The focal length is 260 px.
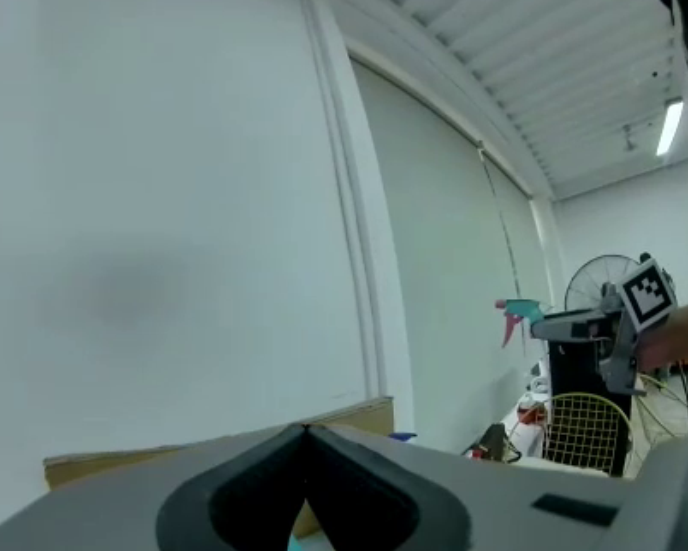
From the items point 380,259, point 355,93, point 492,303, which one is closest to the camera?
point 380,259

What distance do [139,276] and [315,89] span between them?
0.705 m

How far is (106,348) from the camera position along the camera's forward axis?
0.261m

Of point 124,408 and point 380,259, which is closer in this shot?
point 124,408

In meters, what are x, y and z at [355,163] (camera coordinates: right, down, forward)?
(0.033, -0.288, 0.646)

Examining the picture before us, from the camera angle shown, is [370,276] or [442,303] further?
[442,303]

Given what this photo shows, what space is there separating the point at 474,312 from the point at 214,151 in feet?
4.436

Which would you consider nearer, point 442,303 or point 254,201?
point 254,201

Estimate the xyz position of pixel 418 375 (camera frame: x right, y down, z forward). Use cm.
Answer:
(28.1, 36.3, 90.7)

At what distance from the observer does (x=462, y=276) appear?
4.252 ft

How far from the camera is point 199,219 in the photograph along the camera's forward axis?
394 mm

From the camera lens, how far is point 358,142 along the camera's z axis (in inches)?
26.73

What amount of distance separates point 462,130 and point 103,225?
239.1cm

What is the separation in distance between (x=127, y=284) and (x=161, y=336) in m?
0.094

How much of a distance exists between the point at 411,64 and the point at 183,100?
5.102 feet

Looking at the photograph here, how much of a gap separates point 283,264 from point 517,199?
3241 millimetres

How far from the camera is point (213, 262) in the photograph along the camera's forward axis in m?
0.393

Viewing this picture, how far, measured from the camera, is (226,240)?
418mm

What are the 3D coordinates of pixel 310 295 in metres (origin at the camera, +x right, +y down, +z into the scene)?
(-0.065, 0.038, 0.501)

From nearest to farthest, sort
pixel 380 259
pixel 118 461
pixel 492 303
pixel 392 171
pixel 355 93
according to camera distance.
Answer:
pixel 118 461 → pixel 380 259 → pixel 355 93 → pixel 392 171 → pixel 492 303

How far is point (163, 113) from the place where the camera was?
1.261ft

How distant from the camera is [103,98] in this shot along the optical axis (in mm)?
311

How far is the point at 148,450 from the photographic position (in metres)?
0.250
